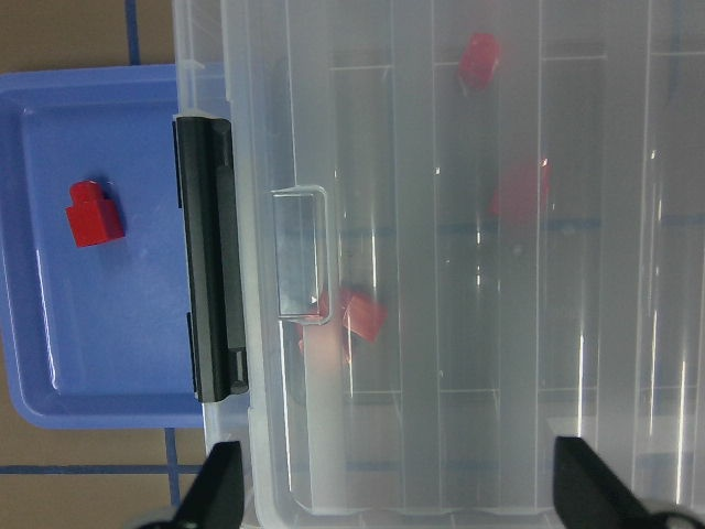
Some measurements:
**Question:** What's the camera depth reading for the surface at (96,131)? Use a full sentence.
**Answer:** The surface at (96,131) has a depth from the camera of 47.5 centimeters.

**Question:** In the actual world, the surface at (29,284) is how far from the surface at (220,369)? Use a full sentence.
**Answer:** Measured in 3D, the distance from the surface at (29,284) to the surface at (220,369) is 29.4 centimeters.

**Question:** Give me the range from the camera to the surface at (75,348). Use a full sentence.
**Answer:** From the look of it, the surface at (75,348) is 50.7 centimeters from the camera.

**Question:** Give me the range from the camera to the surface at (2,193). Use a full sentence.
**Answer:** The range from the camera to the surface at (2,193) is 46.8 centimeters.

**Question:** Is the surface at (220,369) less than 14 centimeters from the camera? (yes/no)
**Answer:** no

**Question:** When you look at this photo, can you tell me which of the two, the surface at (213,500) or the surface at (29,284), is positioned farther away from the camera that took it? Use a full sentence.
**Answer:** In terms of distance to the camera, between the surface at (213,500) and the surface at (29,284) the larger belongs to the surface at (29,284).

